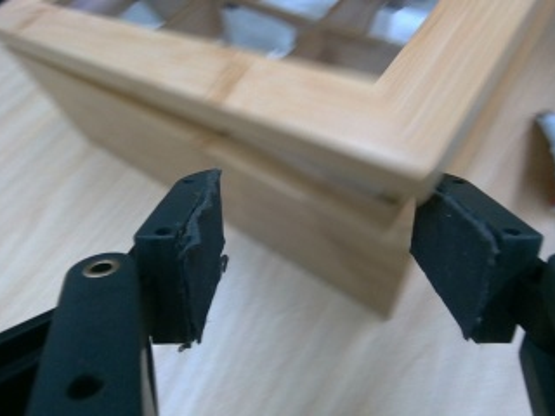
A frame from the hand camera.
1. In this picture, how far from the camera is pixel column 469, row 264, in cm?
8.0cm.
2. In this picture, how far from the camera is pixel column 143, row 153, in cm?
20.2cm.
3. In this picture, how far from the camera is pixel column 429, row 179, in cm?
8.7cm.
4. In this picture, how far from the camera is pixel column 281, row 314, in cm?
17.9cm.
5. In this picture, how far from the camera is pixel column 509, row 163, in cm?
20.1cm.
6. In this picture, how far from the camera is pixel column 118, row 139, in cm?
21.1cm.
